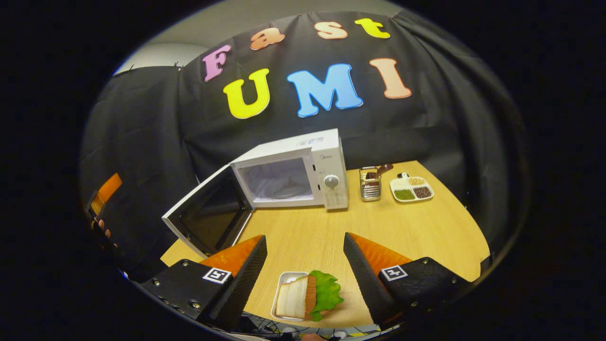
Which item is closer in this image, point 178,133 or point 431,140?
point 431,140

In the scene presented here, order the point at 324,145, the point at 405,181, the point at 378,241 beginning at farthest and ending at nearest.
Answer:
the point at 405,181, the point at 324,145, the point at 378,241

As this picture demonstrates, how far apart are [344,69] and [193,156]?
116.8 centimetres

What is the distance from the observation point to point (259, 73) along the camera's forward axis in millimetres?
648

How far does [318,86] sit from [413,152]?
0.628m

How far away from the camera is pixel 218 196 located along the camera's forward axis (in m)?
0.423

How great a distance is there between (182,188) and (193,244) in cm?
100.8

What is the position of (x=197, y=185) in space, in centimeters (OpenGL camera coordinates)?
(-83.4, -10.6, -97.2)

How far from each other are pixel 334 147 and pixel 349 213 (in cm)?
24.8

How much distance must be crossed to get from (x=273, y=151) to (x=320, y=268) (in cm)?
42.4

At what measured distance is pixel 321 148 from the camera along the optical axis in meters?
0.404

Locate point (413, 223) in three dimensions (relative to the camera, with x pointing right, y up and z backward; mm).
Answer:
(314, -164, -333)

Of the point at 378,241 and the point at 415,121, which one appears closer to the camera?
the point at 378,241

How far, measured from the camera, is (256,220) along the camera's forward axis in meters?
0.541

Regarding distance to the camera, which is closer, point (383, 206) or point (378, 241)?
point (378, 241)

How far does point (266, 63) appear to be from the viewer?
616mm

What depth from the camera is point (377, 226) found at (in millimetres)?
376

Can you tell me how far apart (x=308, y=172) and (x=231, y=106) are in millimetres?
690

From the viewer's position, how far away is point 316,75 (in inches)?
24.26

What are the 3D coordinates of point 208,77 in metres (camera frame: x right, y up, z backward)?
(-0.651, 0.741, -0.679)

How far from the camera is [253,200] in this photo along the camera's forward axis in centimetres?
59.4

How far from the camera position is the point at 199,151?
2.958 feet

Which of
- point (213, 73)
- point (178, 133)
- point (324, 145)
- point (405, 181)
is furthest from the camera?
point (178, 133)
